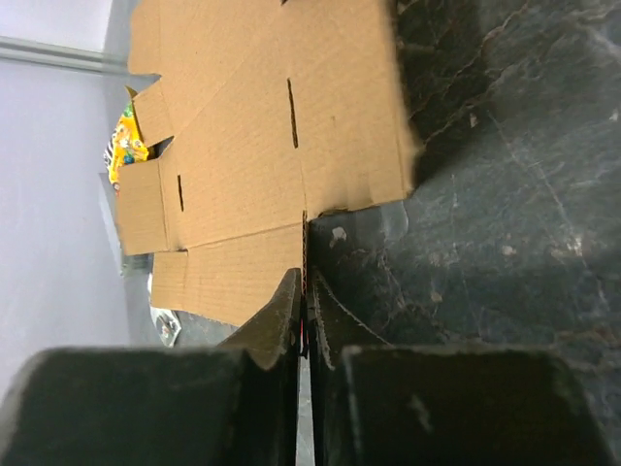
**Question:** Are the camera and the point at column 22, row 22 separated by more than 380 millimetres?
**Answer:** Yes.

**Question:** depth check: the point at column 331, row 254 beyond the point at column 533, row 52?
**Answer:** Yes.

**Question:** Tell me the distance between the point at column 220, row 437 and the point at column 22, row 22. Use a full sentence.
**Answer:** The vector from the point at column 220, row 437 to the point at column 22, row 22 has a length of 785 millimetres.

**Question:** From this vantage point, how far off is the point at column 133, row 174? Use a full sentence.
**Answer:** Along the camera's viewing axis, the point at column 133, row 174 is 334 millimetres out.

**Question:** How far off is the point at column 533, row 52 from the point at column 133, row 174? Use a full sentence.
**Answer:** The Euclidean distance from the point at column 133, row 174 to the point at column 533, row 52 measures 325 millimetres.

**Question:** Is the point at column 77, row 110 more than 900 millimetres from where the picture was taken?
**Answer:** No.

